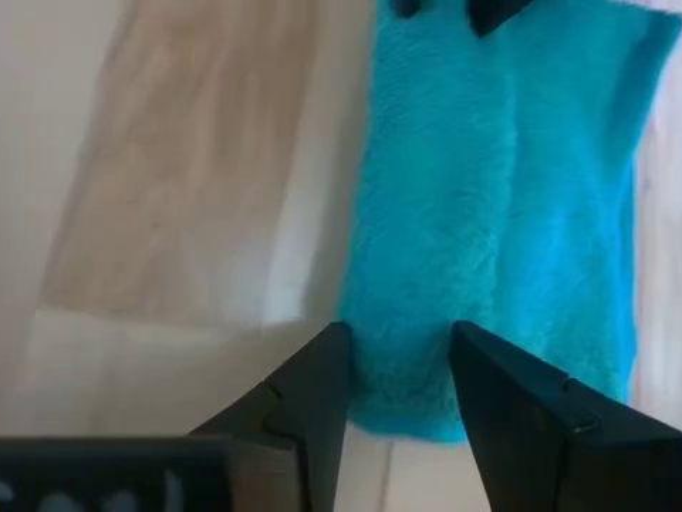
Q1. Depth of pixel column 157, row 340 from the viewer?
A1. Approximately 10.5 centimetres.

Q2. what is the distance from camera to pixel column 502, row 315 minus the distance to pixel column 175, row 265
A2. Approximately 2.9 centimetres.

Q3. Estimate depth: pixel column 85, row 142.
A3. Approximately 10.2 centimetres.

